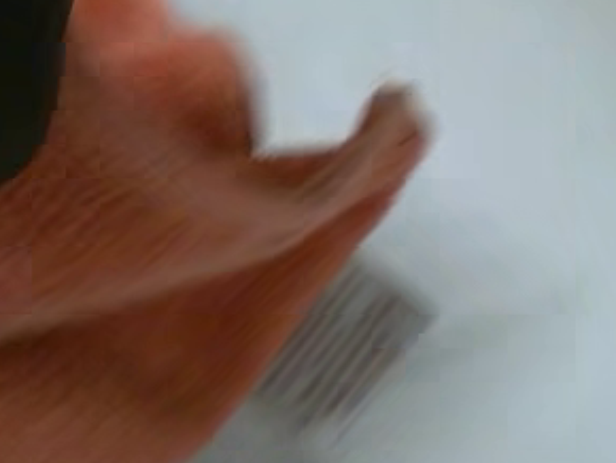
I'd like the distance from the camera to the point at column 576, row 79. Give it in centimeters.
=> 49.3 cm
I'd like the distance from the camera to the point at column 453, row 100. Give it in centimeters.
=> 40.8 cm
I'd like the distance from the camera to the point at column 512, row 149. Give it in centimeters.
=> 41.3 cm
